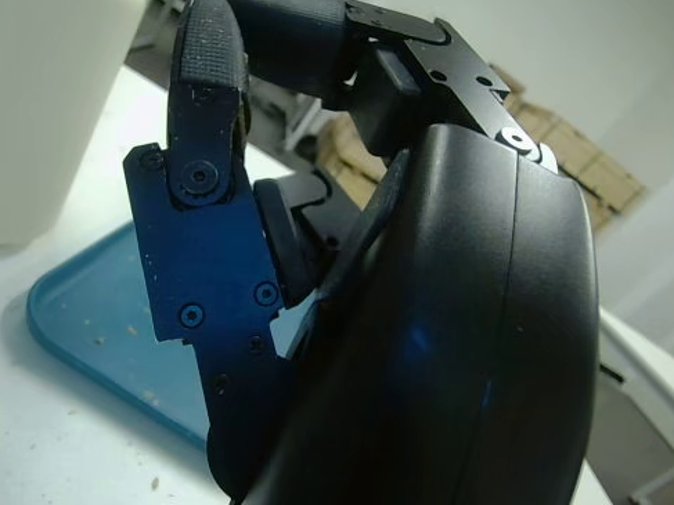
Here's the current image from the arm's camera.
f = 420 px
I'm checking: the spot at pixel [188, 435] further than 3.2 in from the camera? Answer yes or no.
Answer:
Yes
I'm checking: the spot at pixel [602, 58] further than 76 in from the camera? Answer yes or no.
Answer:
Yes
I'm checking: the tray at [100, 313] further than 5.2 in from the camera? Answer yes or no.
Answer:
Yes
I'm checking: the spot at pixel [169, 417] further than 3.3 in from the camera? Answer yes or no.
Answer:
Yes
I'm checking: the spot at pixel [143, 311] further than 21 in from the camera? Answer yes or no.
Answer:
No
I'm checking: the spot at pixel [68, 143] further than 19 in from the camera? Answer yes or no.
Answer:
No
